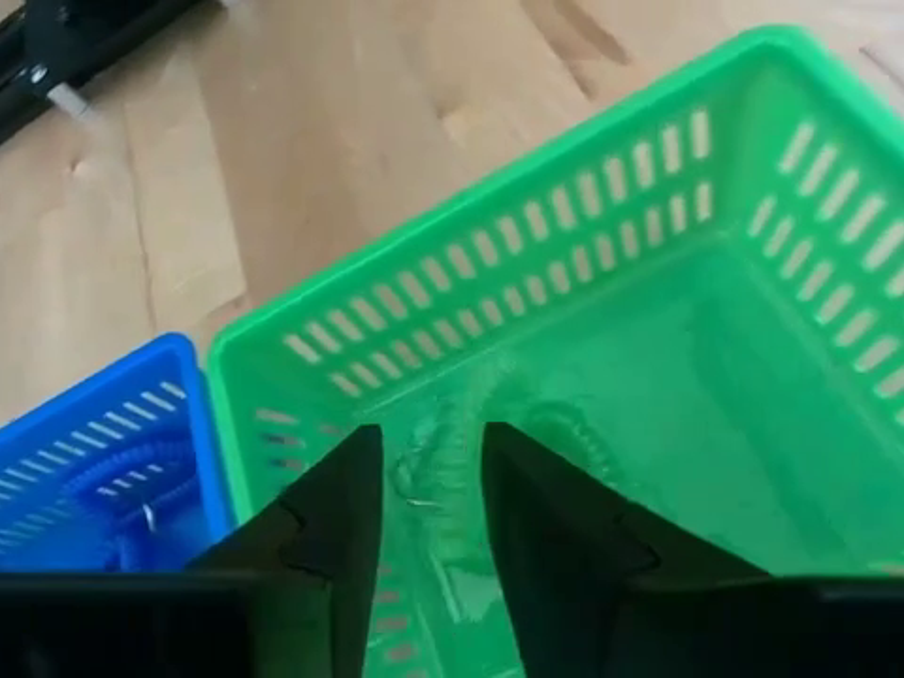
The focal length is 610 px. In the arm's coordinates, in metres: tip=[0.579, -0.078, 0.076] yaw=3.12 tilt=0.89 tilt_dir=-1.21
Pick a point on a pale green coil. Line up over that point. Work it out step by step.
Pale green coil: at (422, 458)
Where the gripper would land: (525, 515)
Gap right in the picture ≈ -0.027 m
Gap up in the picture ≈ 0.017 m
Picture right, in the arm's axes = (cos(yaw), sin(yaw)) = (cos(3.12), sin(3.12)) = (-1.000, 0.022)
Picture up, in the arm's axes = (-sin(yaw), cos(yaw)) = (-0.022, -1.000)
Move = gap right · picture right + gap up · picture up = -0.027 · (-1.000, 0.022) + 0.017 · (-0.022, -1.000) = (0.027, -0.018) m
New position = tip + move = (0.579, -0.078) + (0.027, -0.018) = (0.606, -0.096) m
Length of the move = √(0.027² + (-0.018)²) = 0.032 m
Lined up already (within 0.02 m)? 0.032 ≥ 0.02, so no
